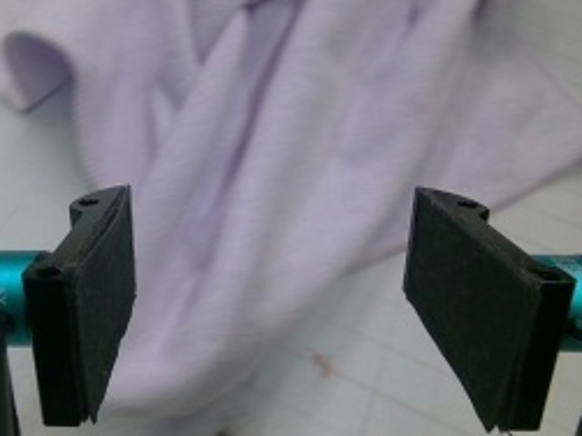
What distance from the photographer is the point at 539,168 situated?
0.934 feet

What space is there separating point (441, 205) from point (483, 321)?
24 mm

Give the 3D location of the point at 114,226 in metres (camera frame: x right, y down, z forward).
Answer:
(-0.031, 0.001, 0.085)

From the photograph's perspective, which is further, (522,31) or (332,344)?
(522,31)

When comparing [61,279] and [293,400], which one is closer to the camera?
[61,279]

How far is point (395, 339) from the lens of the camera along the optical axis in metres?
0.23

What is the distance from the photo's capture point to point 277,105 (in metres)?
0.23

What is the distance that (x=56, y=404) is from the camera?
0.07 meters

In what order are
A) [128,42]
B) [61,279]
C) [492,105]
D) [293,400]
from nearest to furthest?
[61,279]
[293,400]
[128,42]
[492,105]

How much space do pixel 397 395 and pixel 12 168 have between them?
0.653ft

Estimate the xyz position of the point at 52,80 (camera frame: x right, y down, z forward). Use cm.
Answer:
(-12.3, -7.1, 24.2)

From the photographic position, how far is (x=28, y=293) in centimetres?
6.7

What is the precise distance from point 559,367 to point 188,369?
0.16 metres

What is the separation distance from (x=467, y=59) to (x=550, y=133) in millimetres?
63

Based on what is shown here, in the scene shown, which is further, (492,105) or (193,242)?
(492,105)

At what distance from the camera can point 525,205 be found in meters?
0.27

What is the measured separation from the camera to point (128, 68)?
0.788 feet

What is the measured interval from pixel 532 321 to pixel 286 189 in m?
0.15

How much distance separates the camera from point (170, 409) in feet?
0.61

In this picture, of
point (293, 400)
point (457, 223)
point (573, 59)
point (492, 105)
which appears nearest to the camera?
point (457, 223)

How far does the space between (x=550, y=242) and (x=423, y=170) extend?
6.9 centimetres

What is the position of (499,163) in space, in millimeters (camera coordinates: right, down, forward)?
(109, -29, 281)

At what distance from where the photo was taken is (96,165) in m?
0.22
